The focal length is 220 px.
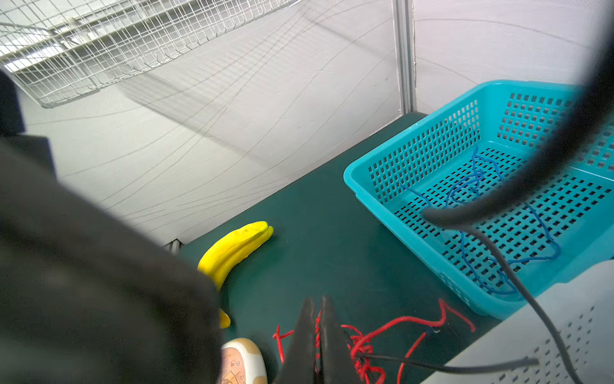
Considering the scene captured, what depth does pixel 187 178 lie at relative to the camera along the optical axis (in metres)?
0.492

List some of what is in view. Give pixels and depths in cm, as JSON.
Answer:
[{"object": "banana", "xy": [232, 249], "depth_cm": 39.1}]

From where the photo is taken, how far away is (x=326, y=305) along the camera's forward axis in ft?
0.287

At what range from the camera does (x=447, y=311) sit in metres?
0.263

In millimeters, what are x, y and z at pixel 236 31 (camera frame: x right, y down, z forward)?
(-156, -275, 414)

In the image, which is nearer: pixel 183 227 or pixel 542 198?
pixel 542 198

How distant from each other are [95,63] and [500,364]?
1.951ft

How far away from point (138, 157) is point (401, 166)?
0.515 meters

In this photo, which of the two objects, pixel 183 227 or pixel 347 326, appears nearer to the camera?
pixel 347 326

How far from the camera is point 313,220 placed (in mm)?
446

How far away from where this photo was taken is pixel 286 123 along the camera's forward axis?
1.746 ft

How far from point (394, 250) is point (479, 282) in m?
0.109

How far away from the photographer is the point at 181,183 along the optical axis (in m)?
0.492

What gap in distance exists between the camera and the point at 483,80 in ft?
1.462

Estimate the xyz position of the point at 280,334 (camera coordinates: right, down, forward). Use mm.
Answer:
(-52, 199, 306)

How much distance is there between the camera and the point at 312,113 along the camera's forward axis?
21.60 inches

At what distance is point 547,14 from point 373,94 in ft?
1.101

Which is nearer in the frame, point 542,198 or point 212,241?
point 542,198
